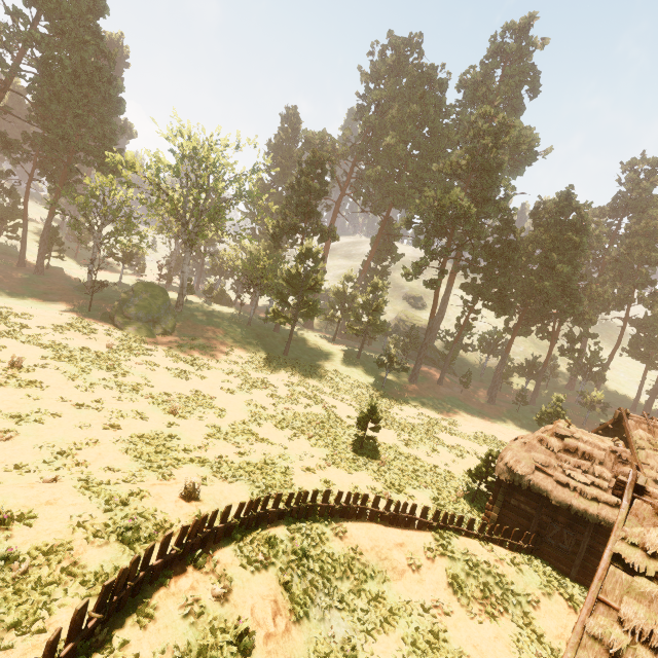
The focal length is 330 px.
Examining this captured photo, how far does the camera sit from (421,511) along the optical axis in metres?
16.9

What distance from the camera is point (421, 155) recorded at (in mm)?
54656

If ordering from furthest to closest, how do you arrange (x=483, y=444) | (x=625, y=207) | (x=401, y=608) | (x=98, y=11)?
(x=625, y=207), (x=98, y=11), (x=483, y=444), (x=401, y=608)

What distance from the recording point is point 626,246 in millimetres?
52656

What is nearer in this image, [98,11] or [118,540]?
[118,540]

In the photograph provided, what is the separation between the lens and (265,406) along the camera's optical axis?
2528 cm

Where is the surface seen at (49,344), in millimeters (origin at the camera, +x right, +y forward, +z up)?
(-19647, 23156, -1122)

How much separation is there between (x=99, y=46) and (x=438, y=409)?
57965mm

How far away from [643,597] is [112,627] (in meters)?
12.1

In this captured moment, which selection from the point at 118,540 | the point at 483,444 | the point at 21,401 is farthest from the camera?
the point at 483,444

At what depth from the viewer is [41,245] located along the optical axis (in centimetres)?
4181

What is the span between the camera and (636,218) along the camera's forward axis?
5541cm

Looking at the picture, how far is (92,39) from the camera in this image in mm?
38219

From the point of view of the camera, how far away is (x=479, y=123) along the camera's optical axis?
129 ft

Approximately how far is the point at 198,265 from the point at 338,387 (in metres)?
50.3

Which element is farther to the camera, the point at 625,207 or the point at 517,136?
the point at 625,207

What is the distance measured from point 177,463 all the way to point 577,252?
52226 mm

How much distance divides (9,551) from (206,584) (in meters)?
4.74

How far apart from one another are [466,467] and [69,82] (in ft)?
184

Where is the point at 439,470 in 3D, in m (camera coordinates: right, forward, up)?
(7.70, 22.92, -9.85)

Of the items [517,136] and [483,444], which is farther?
[517,136]

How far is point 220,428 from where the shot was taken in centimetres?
1978

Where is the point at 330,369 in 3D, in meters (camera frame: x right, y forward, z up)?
(0.19, 39.69, -4.90)
